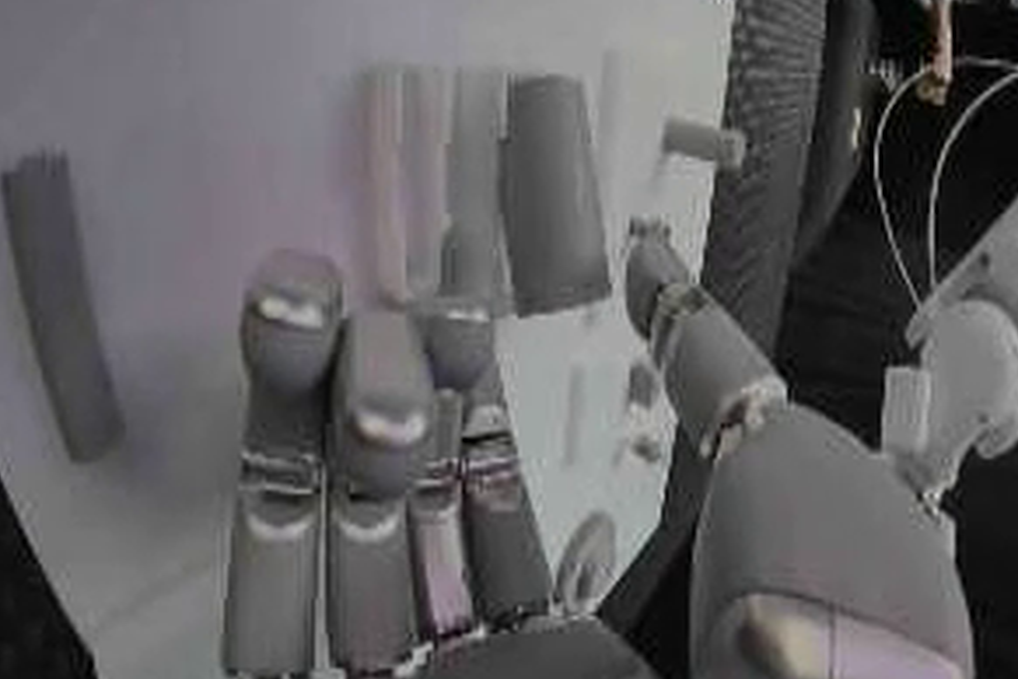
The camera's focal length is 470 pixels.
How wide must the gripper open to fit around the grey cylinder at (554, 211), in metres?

The grey cylinder at (554, 211) is roughly 0.03 metres across.

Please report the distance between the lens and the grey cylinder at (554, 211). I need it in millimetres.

The camera sees the grey cylinder at (554, 211) at a depth of 143 millimetres.

